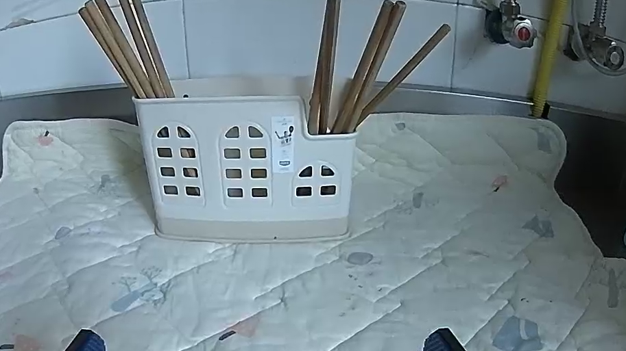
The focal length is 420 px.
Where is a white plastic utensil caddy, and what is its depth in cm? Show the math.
Location: (234, 163)
Edges: (145, 162), (353, 157)
Apparent size = sqrt((353 - 145)**2 + (162 - 157)**2) = 208 px
Actual size ~ 18.8 cm
Distance = focal length * actual size / apparent size = 420 * 18.8 / 208 = 38.0 cm
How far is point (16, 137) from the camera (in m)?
0.55
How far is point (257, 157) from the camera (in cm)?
35.9
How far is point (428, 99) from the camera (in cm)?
46.1
